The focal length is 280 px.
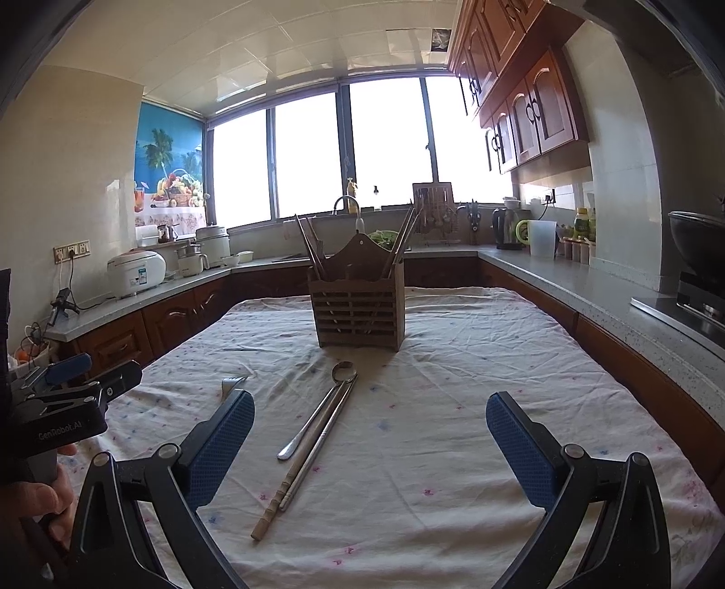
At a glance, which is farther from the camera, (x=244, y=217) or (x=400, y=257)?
(x=244, y=217)

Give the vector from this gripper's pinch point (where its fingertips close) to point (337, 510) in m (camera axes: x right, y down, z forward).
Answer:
(-0.024, 0.113, 0.041)

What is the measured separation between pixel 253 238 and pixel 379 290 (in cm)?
195.6

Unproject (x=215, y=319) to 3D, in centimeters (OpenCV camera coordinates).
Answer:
(-85.6, 4.8, 139.8)

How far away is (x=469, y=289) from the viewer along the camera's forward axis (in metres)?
0.681

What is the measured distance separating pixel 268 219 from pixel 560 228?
2.108 meters

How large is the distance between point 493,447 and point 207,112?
3.051 meters

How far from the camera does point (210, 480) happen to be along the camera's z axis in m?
0.066

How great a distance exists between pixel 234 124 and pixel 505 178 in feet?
7.889

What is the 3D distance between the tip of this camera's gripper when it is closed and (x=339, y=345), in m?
0.345

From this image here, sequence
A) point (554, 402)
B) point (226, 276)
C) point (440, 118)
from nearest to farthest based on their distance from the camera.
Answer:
1. point (554, 402)
2. point (226, 276)
3. point (440, 118)

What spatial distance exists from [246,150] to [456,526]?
2695 mm

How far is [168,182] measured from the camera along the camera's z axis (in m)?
1.600

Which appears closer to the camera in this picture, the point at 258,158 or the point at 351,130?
the point at 351,130

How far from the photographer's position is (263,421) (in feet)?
0.921

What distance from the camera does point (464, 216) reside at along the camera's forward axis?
163.0 centimetres

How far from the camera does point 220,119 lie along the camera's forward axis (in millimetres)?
1887

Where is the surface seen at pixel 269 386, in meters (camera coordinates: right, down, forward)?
(-0.135, 0.102, 0.355)

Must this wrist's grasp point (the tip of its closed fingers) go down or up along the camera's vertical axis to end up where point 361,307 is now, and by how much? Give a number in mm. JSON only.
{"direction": "up", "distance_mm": 42}

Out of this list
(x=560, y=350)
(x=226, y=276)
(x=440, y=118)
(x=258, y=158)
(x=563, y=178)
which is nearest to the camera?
(x=560, y=350)

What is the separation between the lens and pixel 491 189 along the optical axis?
1834 millimetres

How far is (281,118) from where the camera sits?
191.2 cm

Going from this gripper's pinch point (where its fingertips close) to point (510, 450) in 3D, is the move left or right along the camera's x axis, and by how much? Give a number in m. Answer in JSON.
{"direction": "right", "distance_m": 0.050}

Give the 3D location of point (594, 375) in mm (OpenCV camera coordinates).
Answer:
(300, 86, 274)

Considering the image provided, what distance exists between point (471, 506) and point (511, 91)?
1636mm

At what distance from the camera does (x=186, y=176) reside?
1796 mm

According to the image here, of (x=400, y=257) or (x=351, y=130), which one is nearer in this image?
(x=400, y=257)
